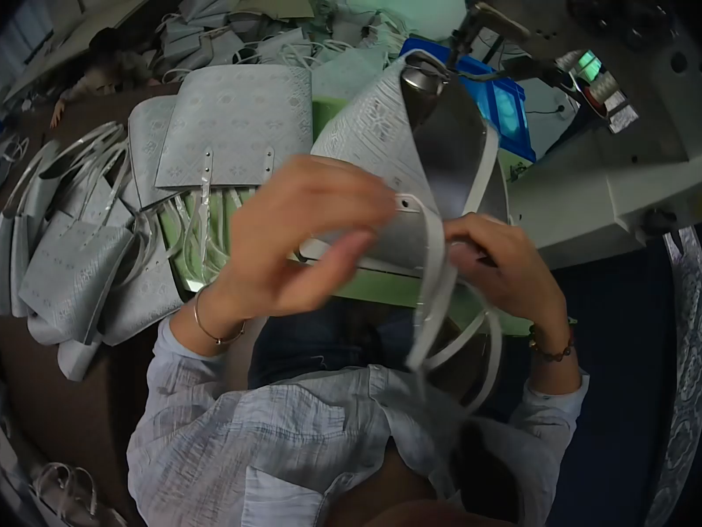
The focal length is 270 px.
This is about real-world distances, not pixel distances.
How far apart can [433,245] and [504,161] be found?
0.725m

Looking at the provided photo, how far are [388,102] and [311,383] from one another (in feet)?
0.913

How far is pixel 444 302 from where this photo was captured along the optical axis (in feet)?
0.789

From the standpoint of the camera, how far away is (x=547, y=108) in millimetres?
907

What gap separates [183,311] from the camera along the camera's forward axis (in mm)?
270

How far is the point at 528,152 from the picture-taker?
767 mm

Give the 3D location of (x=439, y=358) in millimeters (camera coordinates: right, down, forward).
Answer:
(108, 116, 302)

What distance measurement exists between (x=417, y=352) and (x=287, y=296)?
0.161 m

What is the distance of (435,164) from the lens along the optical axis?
1.302ft

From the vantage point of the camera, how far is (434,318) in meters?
0.243

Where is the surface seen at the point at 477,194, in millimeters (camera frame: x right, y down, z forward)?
(125, -68, 239)

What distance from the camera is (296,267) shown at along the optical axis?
0.153 m

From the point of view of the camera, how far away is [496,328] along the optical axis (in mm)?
281

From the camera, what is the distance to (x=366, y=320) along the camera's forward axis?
0.679 m

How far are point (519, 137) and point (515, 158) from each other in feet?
0.558

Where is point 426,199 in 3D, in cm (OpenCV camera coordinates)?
(6.6, -5.6, 22.6)

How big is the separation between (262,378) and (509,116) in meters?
1.142
